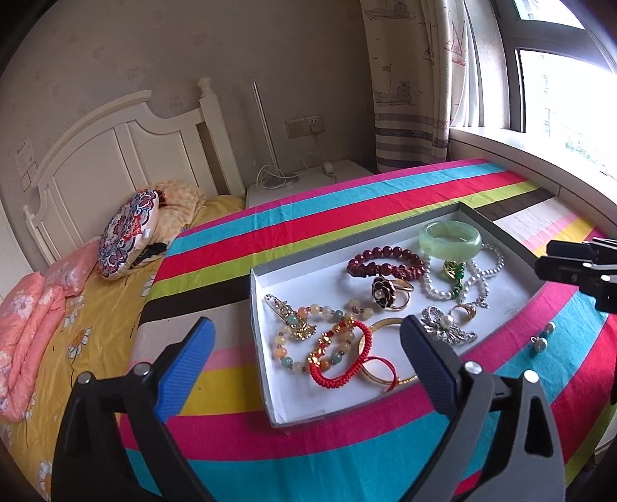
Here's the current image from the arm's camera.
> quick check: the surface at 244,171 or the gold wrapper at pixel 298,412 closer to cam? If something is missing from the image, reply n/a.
n/a
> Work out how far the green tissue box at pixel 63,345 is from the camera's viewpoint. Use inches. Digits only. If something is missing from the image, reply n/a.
n/a
> The surface at 117,175 — depth (inches)? Digits only.
32.7
